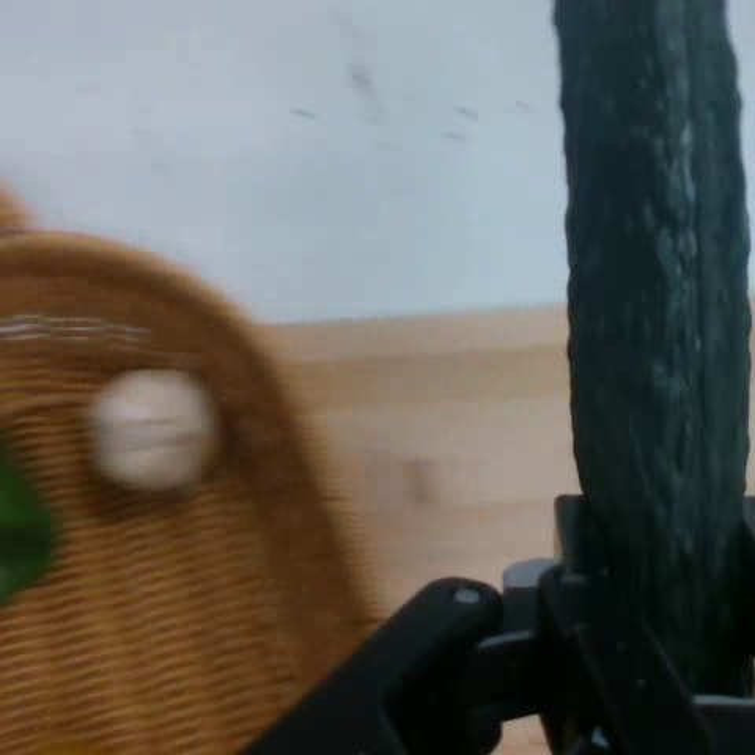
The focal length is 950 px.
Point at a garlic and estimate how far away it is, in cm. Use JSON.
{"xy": [154, 431], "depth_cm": 37.2}
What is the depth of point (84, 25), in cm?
49.5
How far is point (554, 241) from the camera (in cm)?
45.6
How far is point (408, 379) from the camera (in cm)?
43.1
